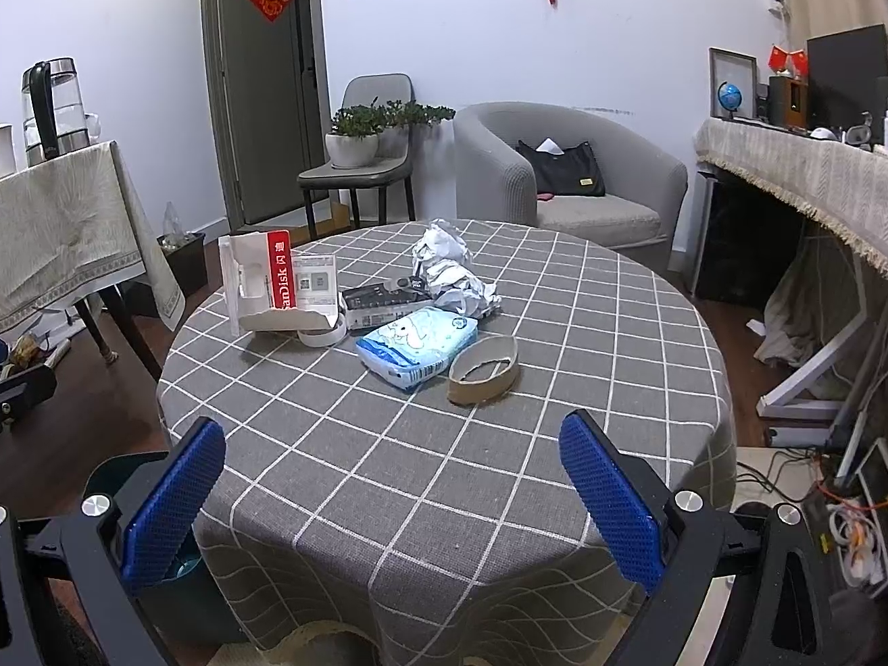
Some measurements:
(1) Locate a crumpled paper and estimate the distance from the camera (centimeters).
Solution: (453, 270), 32cm
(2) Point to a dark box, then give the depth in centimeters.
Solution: (382, 300), 33cm
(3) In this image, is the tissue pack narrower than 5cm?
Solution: no
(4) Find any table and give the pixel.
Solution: (459, 483)
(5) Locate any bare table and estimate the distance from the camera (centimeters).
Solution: can't see any bare table
